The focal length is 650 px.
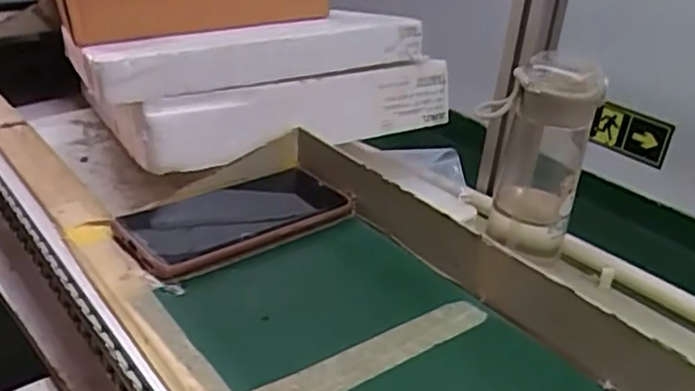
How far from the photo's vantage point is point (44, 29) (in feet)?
3.36

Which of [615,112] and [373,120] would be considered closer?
[373,120]

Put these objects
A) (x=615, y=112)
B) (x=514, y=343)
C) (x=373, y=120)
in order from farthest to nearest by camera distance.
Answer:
1. (x=615, y=112)
2. (x=373, y=120)
3. (x=514, y=343)

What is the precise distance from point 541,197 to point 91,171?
0.46 meters

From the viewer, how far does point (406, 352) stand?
37.6cm

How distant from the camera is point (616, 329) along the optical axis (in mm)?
353

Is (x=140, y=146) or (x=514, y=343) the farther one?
(x=140, y=146)

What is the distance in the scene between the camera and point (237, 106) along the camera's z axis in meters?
0.54

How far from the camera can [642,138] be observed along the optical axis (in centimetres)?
183.3

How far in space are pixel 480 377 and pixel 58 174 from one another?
0.39 meters

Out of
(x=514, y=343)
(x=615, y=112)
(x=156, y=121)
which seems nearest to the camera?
(x=514, y=343)

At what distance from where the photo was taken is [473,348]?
38.5 centimetres

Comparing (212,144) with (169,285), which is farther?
(212,144)

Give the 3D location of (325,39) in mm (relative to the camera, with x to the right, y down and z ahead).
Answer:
(-18, -134, 556)

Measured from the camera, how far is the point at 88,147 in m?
0.77

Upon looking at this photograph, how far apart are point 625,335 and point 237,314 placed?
0.23 meters

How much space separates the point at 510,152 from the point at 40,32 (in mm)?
789

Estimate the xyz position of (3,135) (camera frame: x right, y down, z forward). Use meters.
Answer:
(-0.332, -0.058, 0.629)

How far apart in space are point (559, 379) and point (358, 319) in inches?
6.02

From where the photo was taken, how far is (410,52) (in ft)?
1.87

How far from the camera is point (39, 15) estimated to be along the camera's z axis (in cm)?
101.8

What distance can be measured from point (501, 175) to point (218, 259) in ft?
1.14

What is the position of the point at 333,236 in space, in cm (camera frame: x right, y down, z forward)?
(-1.0, 3.0, 48.4)
